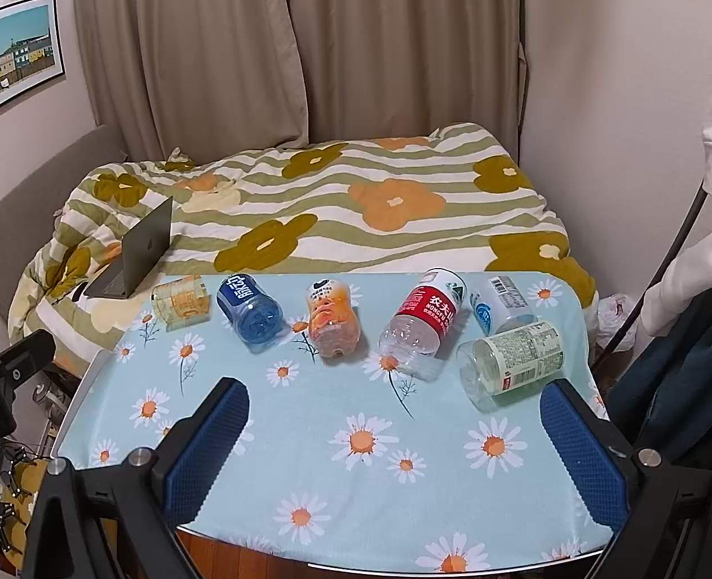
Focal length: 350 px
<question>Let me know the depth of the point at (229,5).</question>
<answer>106.2 centimetres</answer>
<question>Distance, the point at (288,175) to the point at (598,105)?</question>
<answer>110.9 centimetres</answer>
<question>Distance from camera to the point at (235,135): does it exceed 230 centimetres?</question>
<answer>no</answer>
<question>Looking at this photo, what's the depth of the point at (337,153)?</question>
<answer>125.5 centimetres</answer>
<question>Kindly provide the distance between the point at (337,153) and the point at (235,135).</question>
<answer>63.7 centimetres</answer>
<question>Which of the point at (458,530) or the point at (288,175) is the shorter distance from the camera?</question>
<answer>the point at (458,530)</answer>
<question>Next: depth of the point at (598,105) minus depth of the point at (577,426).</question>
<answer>62.5 centimetres</answer>
